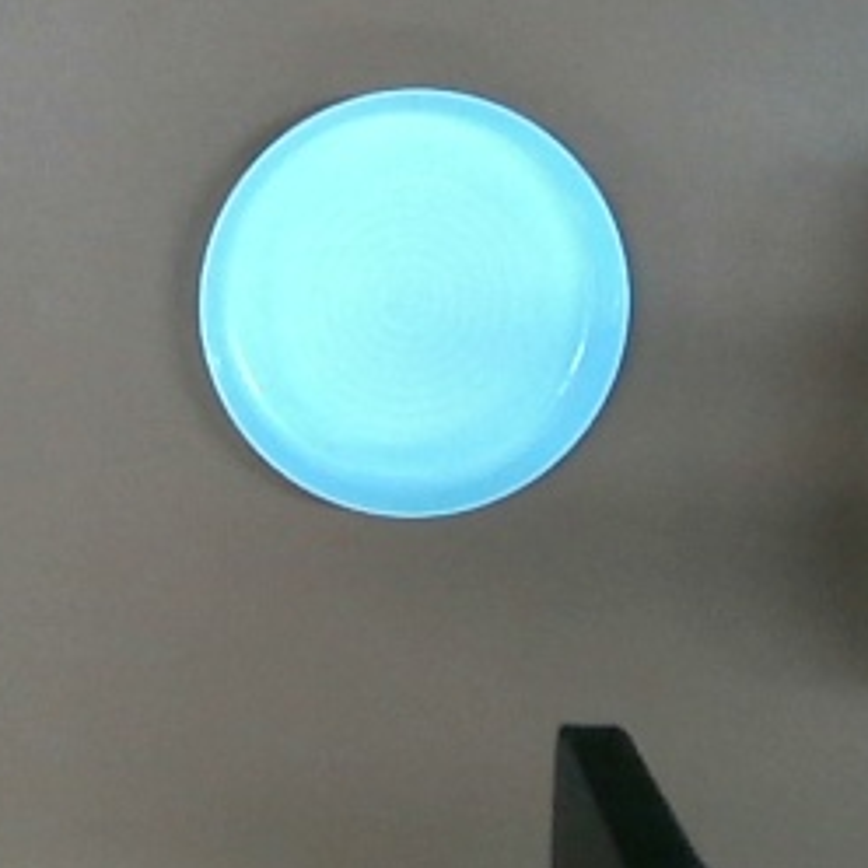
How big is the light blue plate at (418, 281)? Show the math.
Physical size ~ 18.7 cm
Edges: (414, 89), (414, 516)
Size in pixels = 516 - 89 = 427 px
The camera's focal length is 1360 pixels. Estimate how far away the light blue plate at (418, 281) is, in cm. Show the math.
Depth = focal length * physical size / size in pixels = 1360 * 18.7 / 427 = 59.6 cm
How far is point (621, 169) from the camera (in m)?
0.603
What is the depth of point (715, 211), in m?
0.605
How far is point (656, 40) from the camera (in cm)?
59.9
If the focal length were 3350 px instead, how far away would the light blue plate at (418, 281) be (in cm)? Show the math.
Depth = focal length * physical size / size in pixels = 3350 * 18.7 / 427 = 146.7 cm
